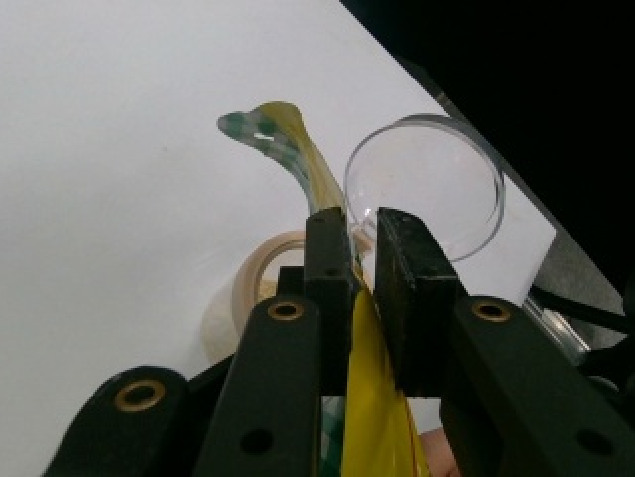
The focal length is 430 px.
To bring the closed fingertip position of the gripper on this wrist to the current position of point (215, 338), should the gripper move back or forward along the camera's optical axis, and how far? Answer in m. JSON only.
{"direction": "forward", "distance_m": 0.177}

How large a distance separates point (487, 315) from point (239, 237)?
264mm

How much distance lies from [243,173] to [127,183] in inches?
3.39

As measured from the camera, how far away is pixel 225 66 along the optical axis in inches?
14.81

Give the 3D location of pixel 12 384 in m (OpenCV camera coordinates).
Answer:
(-0.166, 0.079, 0.233)

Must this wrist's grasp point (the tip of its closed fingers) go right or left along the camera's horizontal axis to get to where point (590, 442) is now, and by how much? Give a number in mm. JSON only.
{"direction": "right", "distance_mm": 23}

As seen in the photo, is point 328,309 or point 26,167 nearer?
point 328,309

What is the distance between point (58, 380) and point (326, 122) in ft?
0.960

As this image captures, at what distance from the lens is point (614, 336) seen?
1403 mm

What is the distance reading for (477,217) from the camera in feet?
0.686

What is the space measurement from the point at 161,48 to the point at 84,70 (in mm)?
66

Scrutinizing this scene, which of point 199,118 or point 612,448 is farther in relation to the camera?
point 199,118

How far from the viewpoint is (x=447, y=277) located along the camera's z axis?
0.261 ft

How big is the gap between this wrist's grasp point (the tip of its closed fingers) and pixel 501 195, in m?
0.115

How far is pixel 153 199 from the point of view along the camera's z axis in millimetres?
305

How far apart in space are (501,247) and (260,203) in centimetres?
25.6

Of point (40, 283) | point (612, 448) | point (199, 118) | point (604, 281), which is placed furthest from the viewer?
point (604, 281)

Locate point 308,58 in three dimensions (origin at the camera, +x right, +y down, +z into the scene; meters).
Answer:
(-0.009, -0.177, 0.423)

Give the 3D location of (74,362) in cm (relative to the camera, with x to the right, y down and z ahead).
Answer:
(-14.1, 7.2, 24.9)

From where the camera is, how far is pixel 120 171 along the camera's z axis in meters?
0.302

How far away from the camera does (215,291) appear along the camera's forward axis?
30.1 cm

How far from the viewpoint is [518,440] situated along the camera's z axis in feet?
0.173

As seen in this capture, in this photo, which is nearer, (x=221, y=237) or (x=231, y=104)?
(x=221, y=237)

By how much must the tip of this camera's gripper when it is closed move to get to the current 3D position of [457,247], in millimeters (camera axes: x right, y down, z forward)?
(61, 3, 108)

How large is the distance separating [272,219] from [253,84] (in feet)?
0.428

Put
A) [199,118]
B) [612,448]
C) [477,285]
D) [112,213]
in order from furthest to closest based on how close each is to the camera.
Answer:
[477,285]
[199,118]
[112,213]
[612,448]

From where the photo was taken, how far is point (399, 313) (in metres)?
0.085
